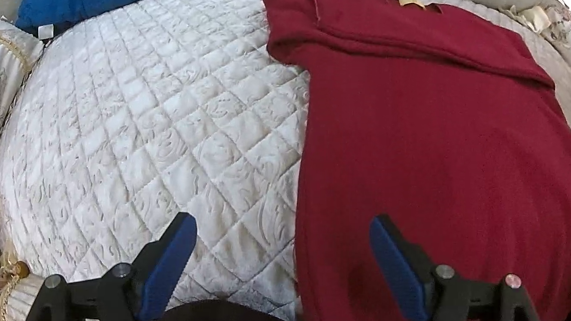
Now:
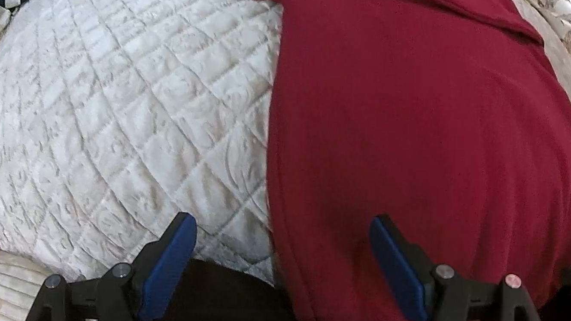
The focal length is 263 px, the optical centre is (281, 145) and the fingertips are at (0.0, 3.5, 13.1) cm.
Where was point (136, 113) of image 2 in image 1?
[179, 173]
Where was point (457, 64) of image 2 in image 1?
[467, 124]
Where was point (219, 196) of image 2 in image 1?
[253, 252]
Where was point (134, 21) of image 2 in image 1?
[171, 78]
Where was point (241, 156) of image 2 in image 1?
[273, 219]
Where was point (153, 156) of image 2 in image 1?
[196, 214]
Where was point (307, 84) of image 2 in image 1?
[330, 155]
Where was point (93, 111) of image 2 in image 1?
[137, 165]
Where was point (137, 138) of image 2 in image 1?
[180, 196]
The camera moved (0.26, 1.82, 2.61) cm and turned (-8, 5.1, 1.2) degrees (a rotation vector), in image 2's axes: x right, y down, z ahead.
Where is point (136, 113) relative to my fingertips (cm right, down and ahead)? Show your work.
Match in image 1: (179, 173)
Lens distortion: too large to triangulate
Depth ≈ 15.5 cm
Right of the camera ≈ -9.6 cm
Down from the camera ≈ -2.2 cm
From the fingertips = (right, down, depth) - fingertips = (-9.6, -2.2, 15.5) - (0.0, 3.5, 13.1) = (-9.6, -5.7, 2.4) cm
Would closing now pinch that exact spot? no
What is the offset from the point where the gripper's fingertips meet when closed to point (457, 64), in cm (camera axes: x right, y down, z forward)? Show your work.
Match in image 1: (467, 124)
Lens distortion: too large to triangulate
Depth ≈ 17.3 cm
Right of the camera ≈ 14.5 cm
Down from the camera ≈ -6.6 cm
From the fingertips = (right, down, depth) - fingertips = (14.5, -6.6, 17.3) - (0.0, 3.5, 13.1) = (14.5, -10.1, 4.2) cm
Would closing now pinch that exact spot? no
